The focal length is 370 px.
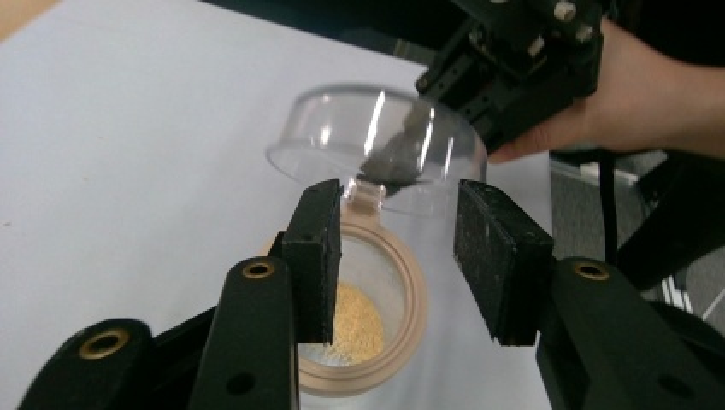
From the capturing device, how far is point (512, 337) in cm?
8.0

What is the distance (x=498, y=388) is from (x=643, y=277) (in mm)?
282

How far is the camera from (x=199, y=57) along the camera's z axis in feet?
1.150

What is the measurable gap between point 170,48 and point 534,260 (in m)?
0.386

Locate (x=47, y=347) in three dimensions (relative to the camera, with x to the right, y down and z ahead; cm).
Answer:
(-18.0, 8.1, 21.0)

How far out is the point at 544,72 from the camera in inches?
6.60

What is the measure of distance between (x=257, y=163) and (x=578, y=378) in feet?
0.892

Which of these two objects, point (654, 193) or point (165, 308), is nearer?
point (165, 308)

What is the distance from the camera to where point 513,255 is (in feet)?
0.242

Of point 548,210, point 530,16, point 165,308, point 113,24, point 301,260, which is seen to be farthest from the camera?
point 113,24

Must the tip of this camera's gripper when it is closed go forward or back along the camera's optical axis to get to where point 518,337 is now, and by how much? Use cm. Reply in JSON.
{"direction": "back", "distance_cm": 3.2}

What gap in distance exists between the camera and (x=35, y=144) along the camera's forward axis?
27.6 centimetres

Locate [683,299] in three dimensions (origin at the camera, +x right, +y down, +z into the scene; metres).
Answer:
(0.910, 0.269, 1.045)

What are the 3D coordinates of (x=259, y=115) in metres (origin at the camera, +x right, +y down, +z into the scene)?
(-0.091, -0.079, 0.325)

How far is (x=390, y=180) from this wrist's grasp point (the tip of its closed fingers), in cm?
6.5

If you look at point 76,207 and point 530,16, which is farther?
point 76,207

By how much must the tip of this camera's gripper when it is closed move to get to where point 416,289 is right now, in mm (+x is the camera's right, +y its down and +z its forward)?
(14, 36, 56)

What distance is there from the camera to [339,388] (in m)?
0.142

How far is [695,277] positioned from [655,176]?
1.056ft

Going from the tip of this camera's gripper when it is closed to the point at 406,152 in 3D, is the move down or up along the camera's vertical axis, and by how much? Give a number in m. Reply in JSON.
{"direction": "up", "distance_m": 0.021}

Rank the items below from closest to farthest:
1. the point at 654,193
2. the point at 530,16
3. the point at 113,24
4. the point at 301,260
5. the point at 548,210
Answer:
the point at 301,260, the point at 530,16, the point at 548,210, the point at 113,24, the point at 654,193

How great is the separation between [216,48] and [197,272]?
231 mm

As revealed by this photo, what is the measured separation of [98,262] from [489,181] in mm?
302

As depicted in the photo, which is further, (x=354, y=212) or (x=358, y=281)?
(x=358, y=281)

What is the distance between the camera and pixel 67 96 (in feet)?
0.996

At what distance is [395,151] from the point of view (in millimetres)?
137

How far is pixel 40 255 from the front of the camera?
0.772 feet
